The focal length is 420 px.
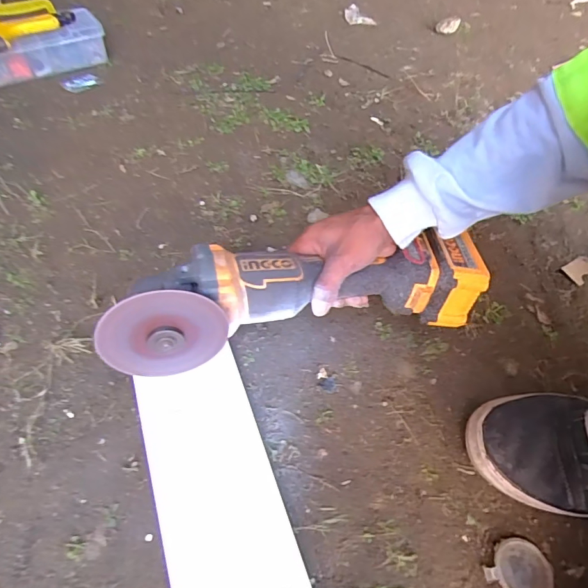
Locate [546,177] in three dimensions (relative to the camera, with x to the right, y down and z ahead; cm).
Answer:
(21.9, -10.1, 36.5)

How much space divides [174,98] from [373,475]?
2.290 feet

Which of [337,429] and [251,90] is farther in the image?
[251,90]

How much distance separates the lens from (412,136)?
0.720 m

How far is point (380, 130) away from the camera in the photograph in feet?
2.414

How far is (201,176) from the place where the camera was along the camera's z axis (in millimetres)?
630

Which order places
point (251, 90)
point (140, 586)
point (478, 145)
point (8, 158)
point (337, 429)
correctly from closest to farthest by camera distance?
point (140, 586) < point (478, 145) < point (337, 429) < point (8, 158) < point (251, 90)

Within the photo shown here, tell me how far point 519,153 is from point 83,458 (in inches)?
18.49

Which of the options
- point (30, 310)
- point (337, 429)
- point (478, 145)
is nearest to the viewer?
point (478, 145)

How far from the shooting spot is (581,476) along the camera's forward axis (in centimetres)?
35.6

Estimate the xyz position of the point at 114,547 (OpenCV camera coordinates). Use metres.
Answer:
(-0.147, 0.209, 0.346)

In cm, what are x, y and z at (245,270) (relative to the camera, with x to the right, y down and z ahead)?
(-4.3, -2.1, 37.2)

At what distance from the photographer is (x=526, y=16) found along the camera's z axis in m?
1.089

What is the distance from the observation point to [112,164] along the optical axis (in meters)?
0.639

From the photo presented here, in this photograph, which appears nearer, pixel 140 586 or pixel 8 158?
pixel 140 586

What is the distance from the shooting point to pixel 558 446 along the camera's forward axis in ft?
1.234

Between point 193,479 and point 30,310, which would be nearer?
point 193,479

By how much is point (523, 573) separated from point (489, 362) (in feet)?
0.658

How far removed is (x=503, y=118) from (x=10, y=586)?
21.91 inches

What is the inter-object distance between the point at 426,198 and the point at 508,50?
0.817 metres

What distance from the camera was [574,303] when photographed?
536 mm

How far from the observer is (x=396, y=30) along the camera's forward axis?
3.266 ft

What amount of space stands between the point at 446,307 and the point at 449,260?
5.1 cm
